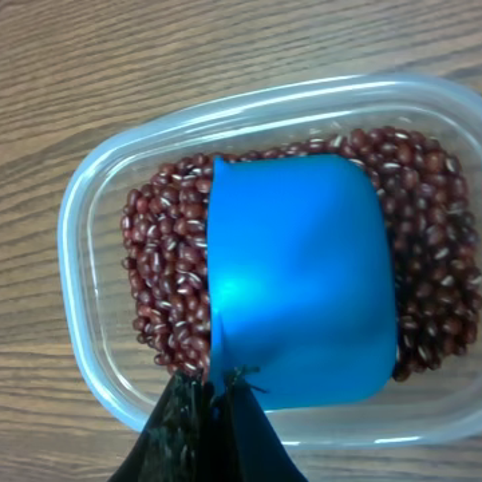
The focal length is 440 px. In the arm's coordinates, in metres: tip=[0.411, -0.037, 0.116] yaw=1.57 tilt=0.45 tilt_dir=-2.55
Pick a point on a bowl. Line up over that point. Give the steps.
Bowl: pixel (433, 409)
Spot straight below the gripper: (285, 295)
Offset right in the image ≈ 0.055 m
Offset up in the image ≈ -0.022 m
Image right, in the arm's axes = (cos(yaw), sin(yaw)) = (cos(1.57), sin(1.57)) = (0.001, 1.000)
Image up, in the arm's axes = (-sin(yaw), cos(yaw)) = (-1.000, 0.001)
Move = offset right × image right + offset up × image up = 0.055 × (0.001, 1.000) + (-0.022) × (-1.000, 0.001) = (0.022, 0.055) m
Target = tip + move = (0.411, -0.037) + (0.022, 0.055) = (0.433, 0.018) m
Distance to move = √(0.022² + 0.055²) = 0.059 m
Lined up before the move (within 0.02 m)? 0.059 ≥ 0.02, so no
